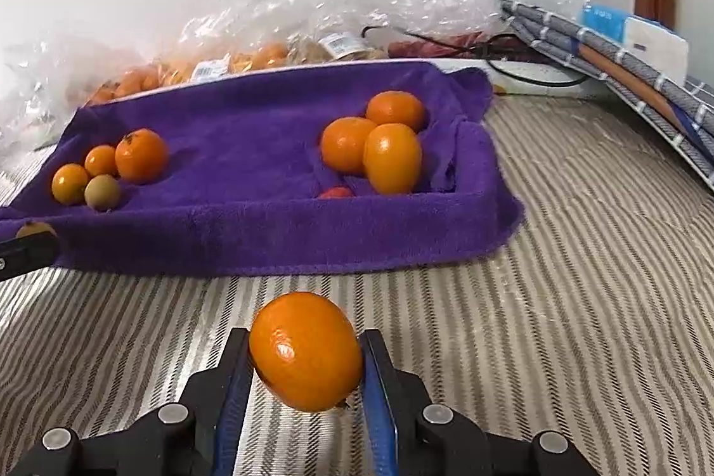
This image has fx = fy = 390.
Q1. If the picture were mirrored vertically, on which side of the striped bedcover at column 633, row 323 would the orange at column 302, row 343 show up, right or left?
A1. left

Q2. Which way, right or left in the camera view, would the striped bedcover at column 633, row 323 need to slide to close the horizontal gap with the orange at column 302, row 343?
A2. left

